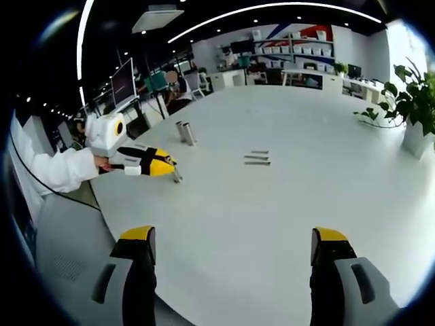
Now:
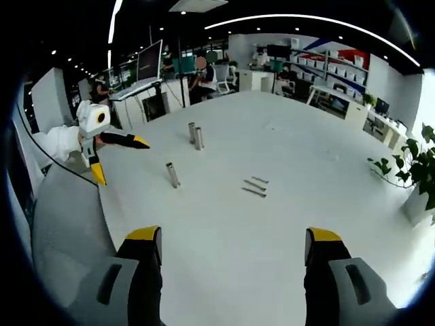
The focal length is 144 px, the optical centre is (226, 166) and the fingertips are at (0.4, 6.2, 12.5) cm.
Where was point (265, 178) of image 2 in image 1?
[264, 149]
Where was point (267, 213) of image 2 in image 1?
[274, 181]
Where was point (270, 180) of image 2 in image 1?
[269, 150]
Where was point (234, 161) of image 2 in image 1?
[229, 144]
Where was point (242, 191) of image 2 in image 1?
[246, 166]
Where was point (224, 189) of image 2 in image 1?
[227, 169]
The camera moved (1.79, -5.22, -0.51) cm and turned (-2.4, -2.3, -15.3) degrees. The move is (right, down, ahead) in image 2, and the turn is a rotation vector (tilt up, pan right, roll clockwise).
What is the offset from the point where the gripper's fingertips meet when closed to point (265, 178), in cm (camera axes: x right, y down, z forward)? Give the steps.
Match in image 1: (264, 149)
Lens distortion: small
Corrected for the turn = (264, 149) rotated by (2.4, 2.3, 15.3) degrees = (274, 154)
Shift in y = 154 − 178 = -24 px
Pixels from centre = 154 − 166 = -12 px
Depth = (focal length × move down − pixels from centre × move ahead) ÷ shift = (144 × (-5.22) − (-12) × (-0.51)) ÷ (-24) = (-751.68 − 6.12) ÷ (-24) = -757.8 ÷ (-24) = 31.6 cm
Right of the camera ≈ 8.8 cm
Down from the camera ≈ 2.8 cm
From the fingertips = (right, down, depth) − fingertips = (8.8, 2.8, 31.6) − (0.4, 6.2, 12.5) = (8.4, -3.4, 19.1) cm
Between the fingers? no
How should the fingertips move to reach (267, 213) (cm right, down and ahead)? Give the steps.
Match in image 1: (274, 181)
Lens distortion: too large to triangulate
Depth ≈ 25.3 cm
Right of the camera ≈ 7.7 cm
Down from the camera ≈ 9.0 cm
From the fingertips = (right, down, depth) − fingertips = (7.7, 9.0, 25.3) − (0.4, 6.2, 12.5) = (7.3, 2.8, 12.8) cm
Between the fingers? no
